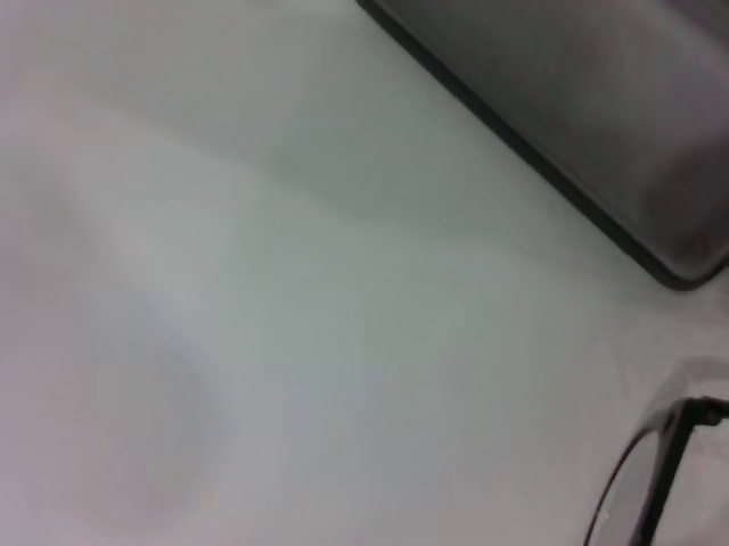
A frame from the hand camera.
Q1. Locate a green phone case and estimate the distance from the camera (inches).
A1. I'd need a view that shows the green phone case, and this one doesn't.

Q2. Seen from the camera, which is farther off, the case seen at (594, 137) or point (240, 127)?
A2. Point (240, 127) sits farther back.

